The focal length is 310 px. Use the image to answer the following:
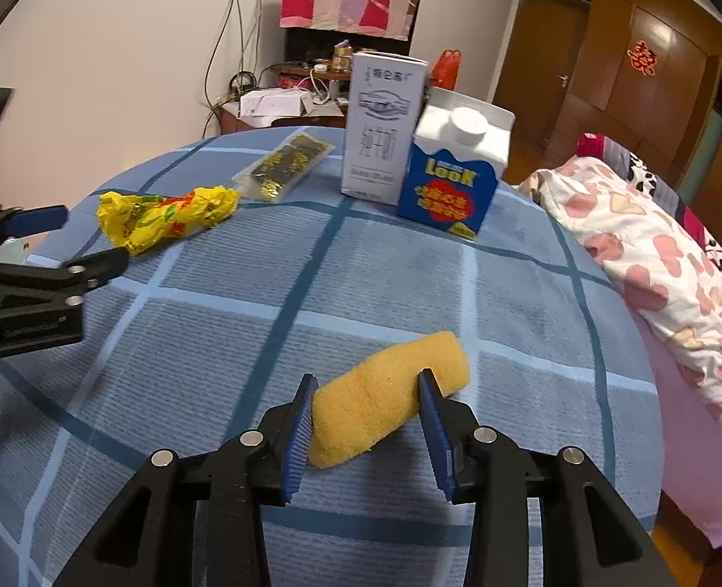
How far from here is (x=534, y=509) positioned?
105 mm

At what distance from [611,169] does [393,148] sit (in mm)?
1339

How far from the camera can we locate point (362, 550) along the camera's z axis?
0.092 m

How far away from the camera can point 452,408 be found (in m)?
0.089

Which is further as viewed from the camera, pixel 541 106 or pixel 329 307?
pixel 541 106

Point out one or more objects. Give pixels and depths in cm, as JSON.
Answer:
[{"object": "shorter blue carton", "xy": [453, 176], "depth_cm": 22.0}, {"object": "round table", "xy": [517, 295], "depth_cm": 20.4}, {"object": "yellow sponge", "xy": [393, 395], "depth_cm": 10.9}, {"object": "tall white carton", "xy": [383, 126], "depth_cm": 21.7}]

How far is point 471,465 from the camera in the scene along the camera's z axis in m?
0.066

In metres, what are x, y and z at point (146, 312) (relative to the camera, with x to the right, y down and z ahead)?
(-0.139, 0.011, 0.163)

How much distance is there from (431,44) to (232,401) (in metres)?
2.800

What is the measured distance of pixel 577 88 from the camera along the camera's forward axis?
189.7 cm

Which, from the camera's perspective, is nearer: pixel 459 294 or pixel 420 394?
pixel 420 394

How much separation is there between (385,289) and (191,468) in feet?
0.505

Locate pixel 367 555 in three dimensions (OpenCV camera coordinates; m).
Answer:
(0.002, 0.105, 0.090)

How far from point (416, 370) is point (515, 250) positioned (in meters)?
0.178

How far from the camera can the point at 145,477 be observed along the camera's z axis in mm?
51

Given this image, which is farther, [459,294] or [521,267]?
[521,267]

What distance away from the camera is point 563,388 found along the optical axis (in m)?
0.153

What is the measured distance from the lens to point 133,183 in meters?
0.253
